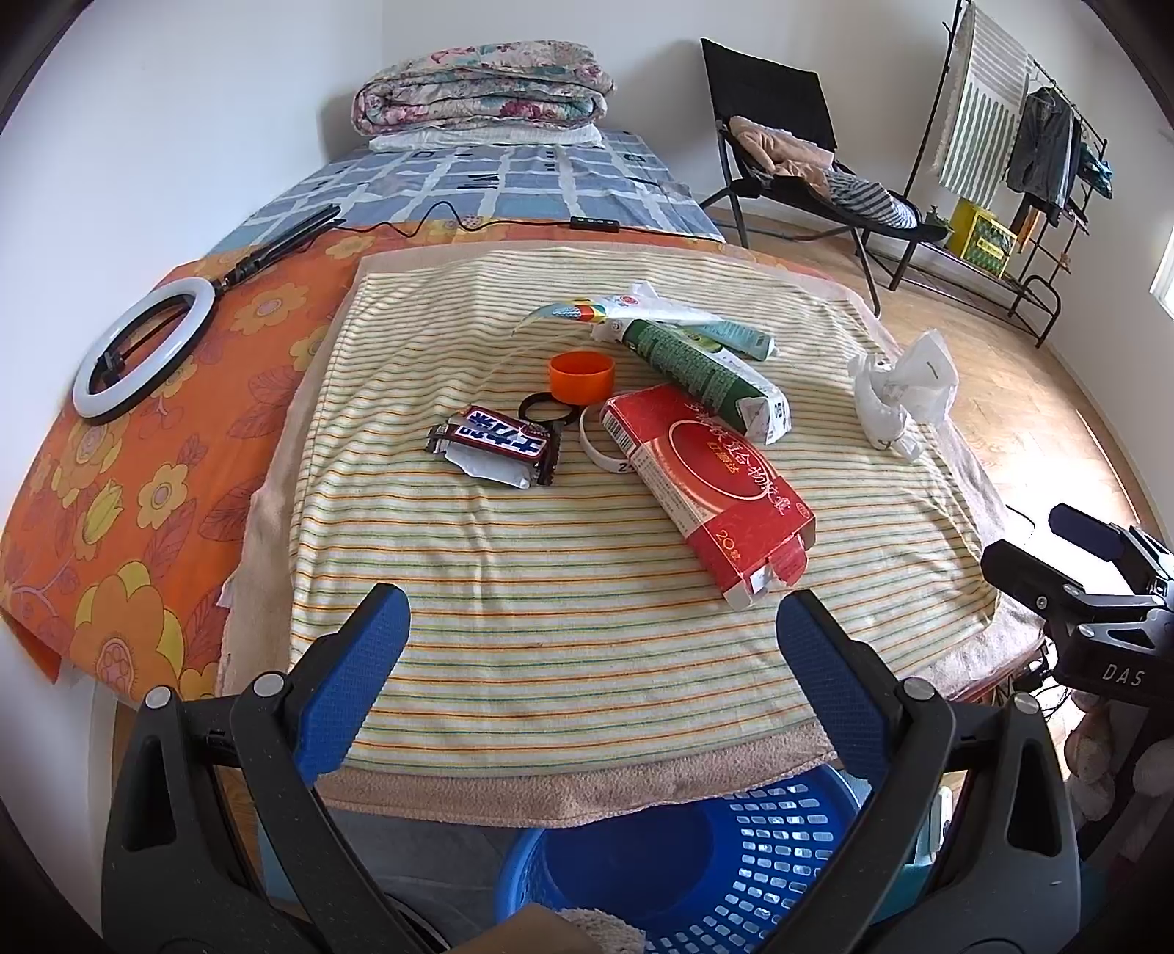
Q1. Hey, how wide's the orange cap (cm)? Use a full sentence.
A1. The orange cap is approximately 4.5 cm in width.

Q2. Estimate how far the green milk carton at (704, 374) lies from the red carton at (708, 483) in the physical scene. Measure in cm. Use a full sentence.
A2. A string stretched from the red carton at (708, 483) to the green milk carton at (704, 374) would measure 7.2 cm.

Q3. I need to know which is nearer the camera, the candy wrapper or the crumpled white bag. Use a full sentence.
A3. Comparing the candy wrapper with the crumpled white bag, the nearer to the camera is the candy wrapper.

Q4. What's the depth of the striped towel in this frame (cm)? Use a full sentence.
A4. In camera coordinates, the striped towel has a depth of 23.7 cm.

